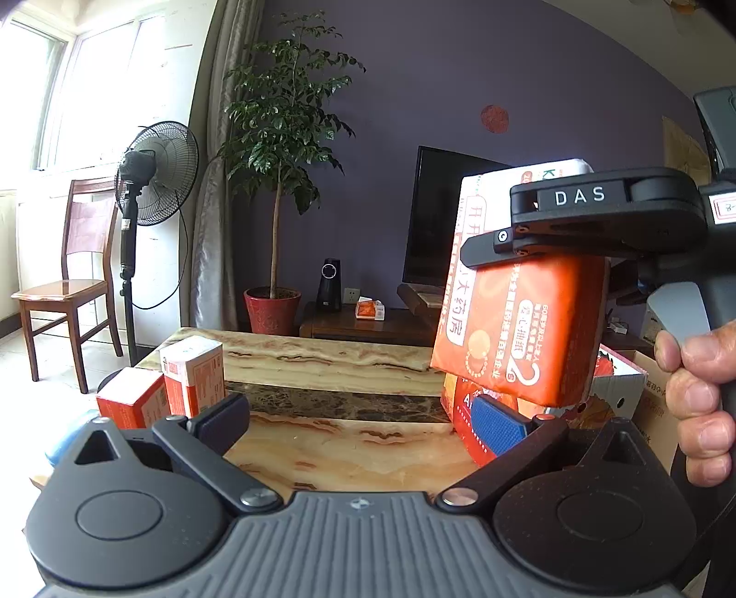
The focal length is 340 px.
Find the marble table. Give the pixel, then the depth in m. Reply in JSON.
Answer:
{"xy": [350, 442], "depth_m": 0.550}

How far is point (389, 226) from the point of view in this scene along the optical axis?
5.884ft

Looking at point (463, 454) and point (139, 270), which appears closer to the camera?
point (463, 454)

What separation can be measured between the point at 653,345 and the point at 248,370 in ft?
8.636

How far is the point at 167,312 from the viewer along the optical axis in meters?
1.395

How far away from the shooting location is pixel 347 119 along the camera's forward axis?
1.584 m

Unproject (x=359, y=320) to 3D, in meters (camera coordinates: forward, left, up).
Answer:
(1.618, 0.004, -0.009)

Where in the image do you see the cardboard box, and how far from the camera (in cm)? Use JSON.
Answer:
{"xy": [617, 382], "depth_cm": 35.9}

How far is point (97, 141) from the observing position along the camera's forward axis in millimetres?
1246

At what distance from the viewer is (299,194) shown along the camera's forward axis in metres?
1.276

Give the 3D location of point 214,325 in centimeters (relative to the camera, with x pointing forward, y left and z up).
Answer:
(149.3, 68.1, -3.0)

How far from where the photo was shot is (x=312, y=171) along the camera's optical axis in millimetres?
1650

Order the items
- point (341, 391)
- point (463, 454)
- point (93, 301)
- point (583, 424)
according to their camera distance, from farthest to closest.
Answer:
point (93, 301) > point (341, 391) > point (463, 454) > point (583, 424)

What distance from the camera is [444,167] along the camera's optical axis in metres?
1.428

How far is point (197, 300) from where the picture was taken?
1.467 metres

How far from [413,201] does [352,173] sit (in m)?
0.416

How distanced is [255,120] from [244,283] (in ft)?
2.756

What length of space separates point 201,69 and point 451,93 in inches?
52.44

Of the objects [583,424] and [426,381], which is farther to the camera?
[426,381]
